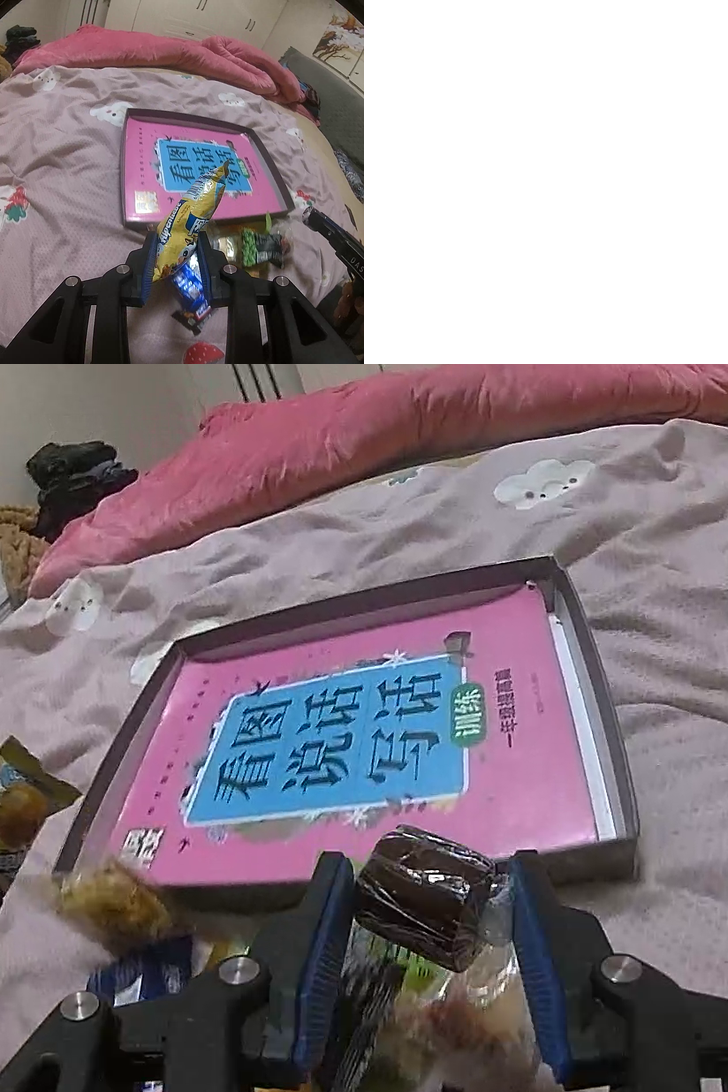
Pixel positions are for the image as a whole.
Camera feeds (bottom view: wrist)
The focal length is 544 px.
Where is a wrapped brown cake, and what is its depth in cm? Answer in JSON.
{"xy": [426, 896], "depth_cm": 11.2}
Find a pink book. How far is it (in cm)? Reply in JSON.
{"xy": [368, 746], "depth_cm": 29.8}
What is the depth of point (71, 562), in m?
0.649
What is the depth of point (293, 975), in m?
0.076
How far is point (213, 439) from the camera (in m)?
0.913
